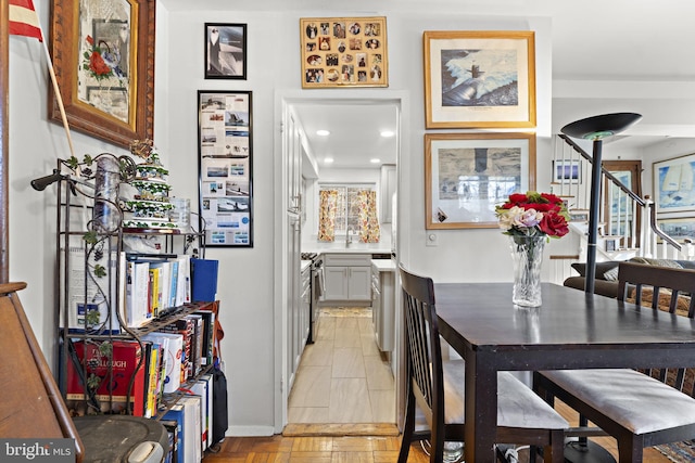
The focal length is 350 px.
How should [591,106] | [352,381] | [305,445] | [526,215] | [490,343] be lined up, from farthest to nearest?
[591,106], [352,381], [305,445], [526,215], [490,343]

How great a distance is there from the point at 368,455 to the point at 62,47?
2348 mm

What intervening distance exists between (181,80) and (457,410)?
2279 mm

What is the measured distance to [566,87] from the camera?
3.31 meters

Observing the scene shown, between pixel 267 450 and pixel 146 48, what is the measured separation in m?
2.30

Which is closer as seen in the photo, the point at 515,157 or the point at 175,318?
the point at 175,318

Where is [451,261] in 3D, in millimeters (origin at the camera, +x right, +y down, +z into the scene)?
(652, 191, 2215)

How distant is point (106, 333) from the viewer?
131 centimetres

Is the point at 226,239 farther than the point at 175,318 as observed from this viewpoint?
Yes

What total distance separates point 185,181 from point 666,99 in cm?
425

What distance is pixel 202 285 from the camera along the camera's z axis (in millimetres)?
1826

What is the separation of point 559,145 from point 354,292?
336 cm

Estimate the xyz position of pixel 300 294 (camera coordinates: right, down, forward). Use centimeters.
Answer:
(-39, 52, 289)

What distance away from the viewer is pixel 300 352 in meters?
3.07

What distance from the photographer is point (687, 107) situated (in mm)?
3326

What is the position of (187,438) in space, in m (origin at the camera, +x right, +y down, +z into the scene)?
(-0.74, 0.96, 1.63)

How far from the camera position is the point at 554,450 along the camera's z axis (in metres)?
1.17

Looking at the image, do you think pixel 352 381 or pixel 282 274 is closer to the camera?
pixel 282 274

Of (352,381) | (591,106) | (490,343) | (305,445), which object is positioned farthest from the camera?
(591,106)

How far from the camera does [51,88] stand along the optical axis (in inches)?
50.6

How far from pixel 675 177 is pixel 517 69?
487cm

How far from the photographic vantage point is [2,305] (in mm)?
880

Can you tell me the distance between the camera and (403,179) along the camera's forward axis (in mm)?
2180
